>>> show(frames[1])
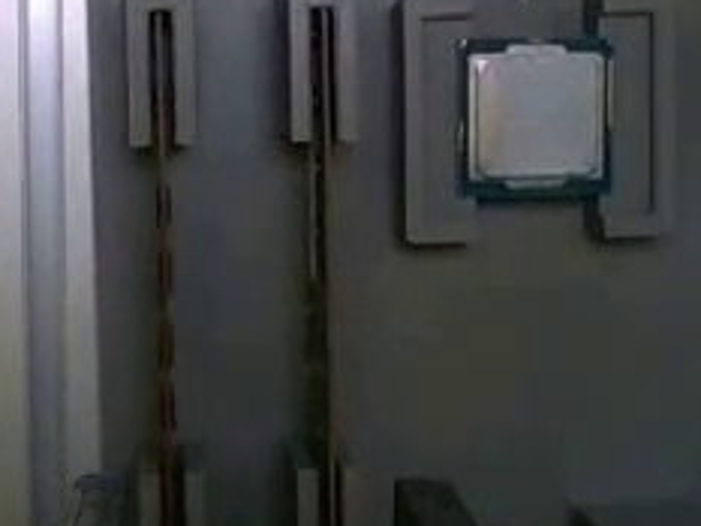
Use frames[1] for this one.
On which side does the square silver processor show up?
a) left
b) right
b

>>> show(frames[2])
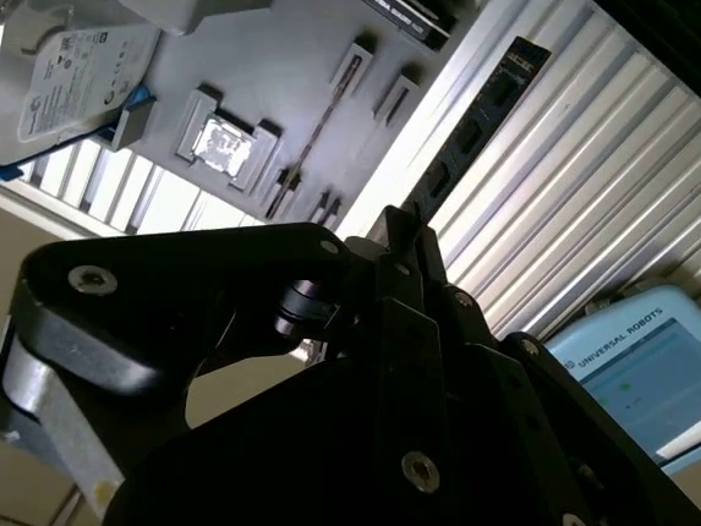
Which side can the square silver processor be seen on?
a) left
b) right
a

